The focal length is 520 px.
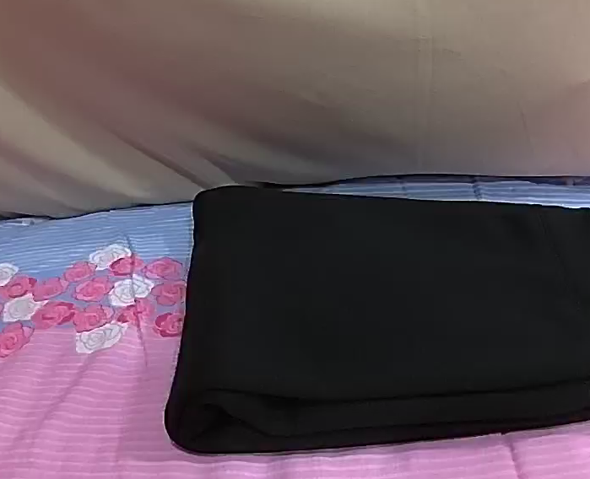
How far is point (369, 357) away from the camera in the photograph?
23.8 cm

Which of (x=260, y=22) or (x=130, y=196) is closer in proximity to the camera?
(x=260, y=22)

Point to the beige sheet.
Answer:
(231, 18)

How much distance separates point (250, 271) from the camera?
291mm

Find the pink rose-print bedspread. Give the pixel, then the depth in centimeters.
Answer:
(147, 476), 22.0 centimeters

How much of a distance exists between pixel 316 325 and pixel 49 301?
8.78 inches

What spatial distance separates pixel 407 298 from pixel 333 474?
0.335 ft

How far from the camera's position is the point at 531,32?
0.34 metres

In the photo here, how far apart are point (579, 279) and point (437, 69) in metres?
0.18

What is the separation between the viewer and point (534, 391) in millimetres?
230

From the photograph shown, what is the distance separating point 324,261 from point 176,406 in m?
0.12

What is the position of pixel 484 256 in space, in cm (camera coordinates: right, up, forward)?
(11.8, -0.6, 31.0)

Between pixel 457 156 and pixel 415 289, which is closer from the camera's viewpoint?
pixel 415 289

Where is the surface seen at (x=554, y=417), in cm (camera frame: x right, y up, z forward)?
(14.0, -8.5, 23.9)

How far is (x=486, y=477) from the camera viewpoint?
0.716 feet

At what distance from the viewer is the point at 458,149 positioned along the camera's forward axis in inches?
17.09

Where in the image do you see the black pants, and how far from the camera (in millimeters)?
(425, 314), 264 millimeters

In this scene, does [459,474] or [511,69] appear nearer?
[459,474]

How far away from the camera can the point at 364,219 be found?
34.6cm

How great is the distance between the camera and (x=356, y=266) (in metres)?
0.30
